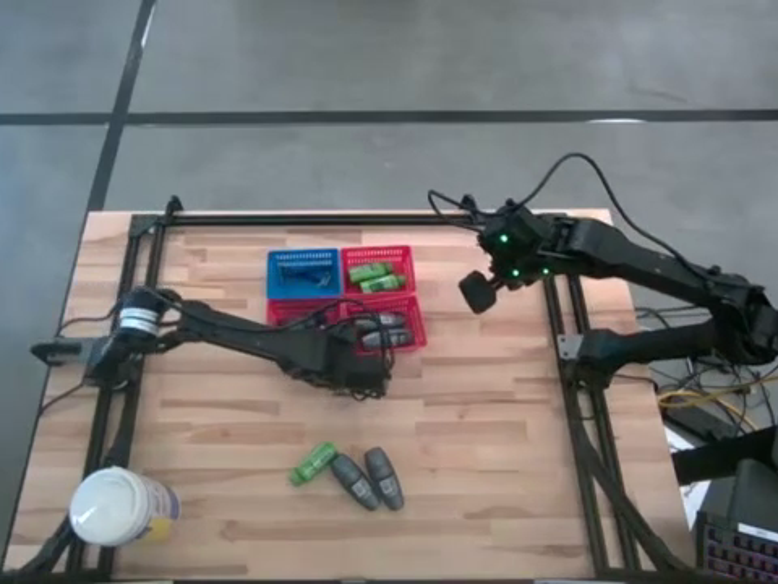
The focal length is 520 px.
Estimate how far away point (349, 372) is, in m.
0.802
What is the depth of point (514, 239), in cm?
75.1
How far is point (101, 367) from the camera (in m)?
0.884
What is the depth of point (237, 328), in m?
0.714
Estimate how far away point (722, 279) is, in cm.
66.0
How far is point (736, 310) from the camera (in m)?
0.647
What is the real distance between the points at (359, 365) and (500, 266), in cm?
28.8
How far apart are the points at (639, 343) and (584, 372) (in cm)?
11.5
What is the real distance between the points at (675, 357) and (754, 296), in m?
0.149
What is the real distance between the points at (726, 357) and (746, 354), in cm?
3.7
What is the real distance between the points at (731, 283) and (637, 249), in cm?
11.5
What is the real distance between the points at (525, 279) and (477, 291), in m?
0.077
